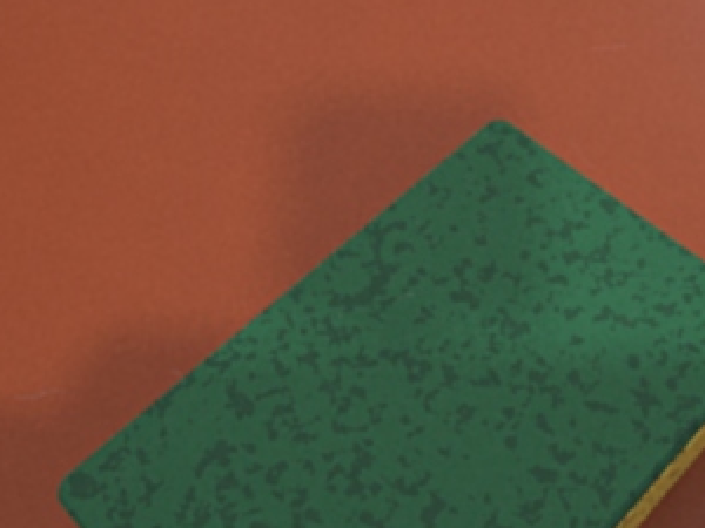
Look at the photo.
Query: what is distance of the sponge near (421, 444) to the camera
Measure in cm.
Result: approx. 17.3 cm
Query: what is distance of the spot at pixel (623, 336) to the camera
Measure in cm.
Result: approx. 17.8 cm
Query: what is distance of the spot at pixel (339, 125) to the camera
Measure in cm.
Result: approx. 24.8 cm
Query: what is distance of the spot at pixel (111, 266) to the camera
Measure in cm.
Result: approx. 23.5 cm
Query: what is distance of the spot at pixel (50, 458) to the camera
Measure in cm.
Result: approx. 21.3 cm
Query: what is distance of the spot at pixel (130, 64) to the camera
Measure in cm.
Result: approx. 26.7 cm
